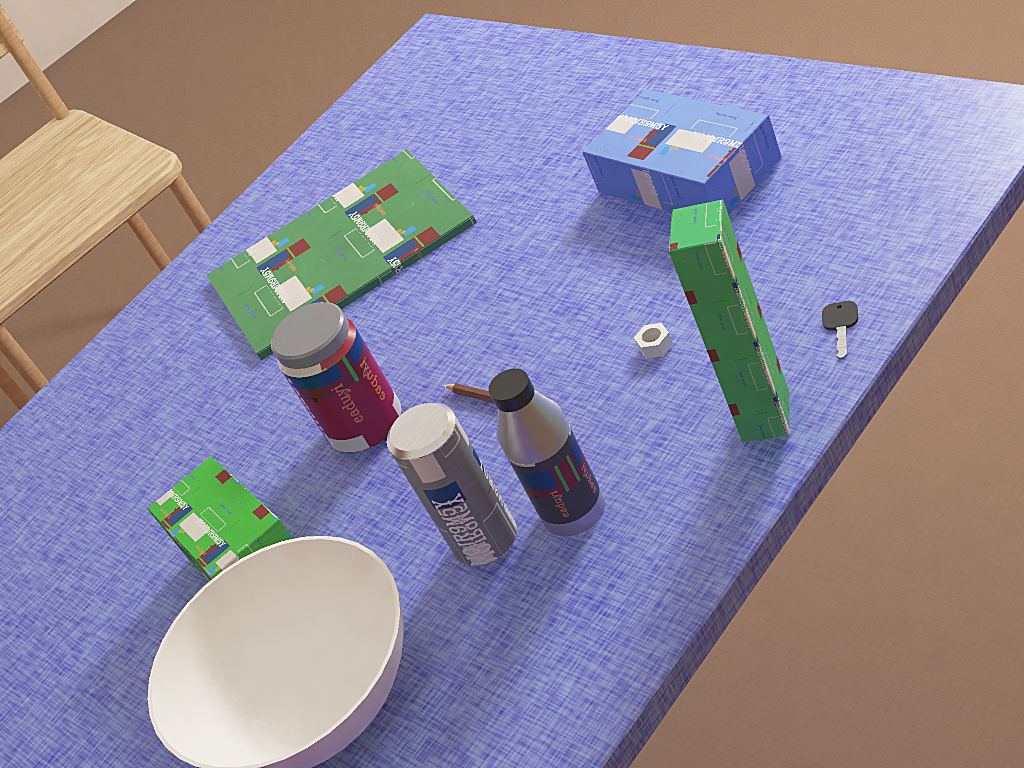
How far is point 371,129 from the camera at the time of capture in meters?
1.65

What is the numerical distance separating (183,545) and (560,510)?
300mm

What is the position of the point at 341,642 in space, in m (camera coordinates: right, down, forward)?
(-0.128, 0.194, 1.141)

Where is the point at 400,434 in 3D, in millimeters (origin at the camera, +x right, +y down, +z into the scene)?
(-79, 36, 1082)

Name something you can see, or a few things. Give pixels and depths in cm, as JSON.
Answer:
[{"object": "bowl", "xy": [279, 657], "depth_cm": 115.1}, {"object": "box", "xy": [730, 319], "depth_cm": 105.3}]

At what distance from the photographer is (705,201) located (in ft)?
4.31

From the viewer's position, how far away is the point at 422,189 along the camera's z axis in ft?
4.98

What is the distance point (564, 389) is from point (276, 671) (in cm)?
32.5

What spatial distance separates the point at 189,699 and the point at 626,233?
56.2cm

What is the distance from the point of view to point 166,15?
4.03 metres

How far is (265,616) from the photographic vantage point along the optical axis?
1.16m

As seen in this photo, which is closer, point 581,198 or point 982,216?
point 982,216

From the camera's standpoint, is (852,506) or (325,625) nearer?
(325,625)

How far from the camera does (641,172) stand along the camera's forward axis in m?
1.35

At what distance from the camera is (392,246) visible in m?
1.47

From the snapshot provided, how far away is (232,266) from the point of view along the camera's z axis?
1546 mm

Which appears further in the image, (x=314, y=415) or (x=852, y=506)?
(x=852, y=506)

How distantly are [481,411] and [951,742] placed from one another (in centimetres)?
85.9
